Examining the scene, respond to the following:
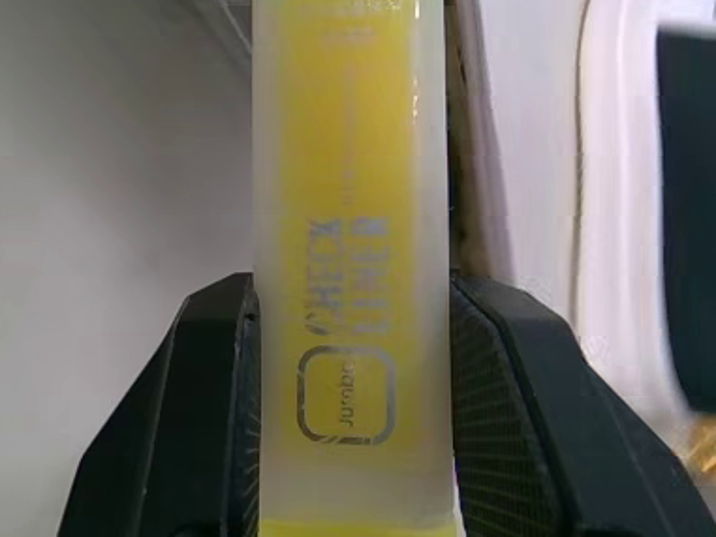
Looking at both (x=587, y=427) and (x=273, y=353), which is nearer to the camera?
(x=587, y=427)

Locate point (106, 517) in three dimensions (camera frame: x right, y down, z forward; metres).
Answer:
(-0.020, 0.020, 0.058)

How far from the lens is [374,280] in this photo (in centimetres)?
9.0

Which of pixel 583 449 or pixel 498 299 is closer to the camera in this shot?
pixel 583 449

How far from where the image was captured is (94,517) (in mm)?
58

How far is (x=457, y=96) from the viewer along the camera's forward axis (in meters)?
0.114

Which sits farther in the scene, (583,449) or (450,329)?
(450,329)

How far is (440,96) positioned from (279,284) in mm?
31

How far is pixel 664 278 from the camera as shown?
331mm

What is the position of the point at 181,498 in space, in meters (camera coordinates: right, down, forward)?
(-0.014, 0.019, 0.060)

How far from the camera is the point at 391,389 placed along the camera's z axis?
90 mm

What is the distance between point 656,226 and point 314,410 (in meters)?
0.278

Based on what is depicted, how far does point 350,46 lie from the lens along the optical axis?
0.093 m

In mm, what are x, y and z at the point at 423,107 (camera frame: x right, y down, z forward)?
(8, -20, 93)

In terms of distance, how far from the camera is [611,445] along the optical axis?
6.5 centimetres

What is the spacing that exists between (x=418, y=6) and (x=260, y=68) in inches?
0.83

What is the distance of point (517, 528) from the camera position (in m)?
0.067

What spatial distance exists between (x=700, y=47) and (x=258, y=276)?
1.043 ft

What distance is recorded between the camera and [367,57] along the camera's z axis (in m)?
0.092

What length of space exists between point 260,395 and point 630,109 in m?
0.297

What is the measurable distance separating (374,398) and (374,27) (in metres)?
0.046
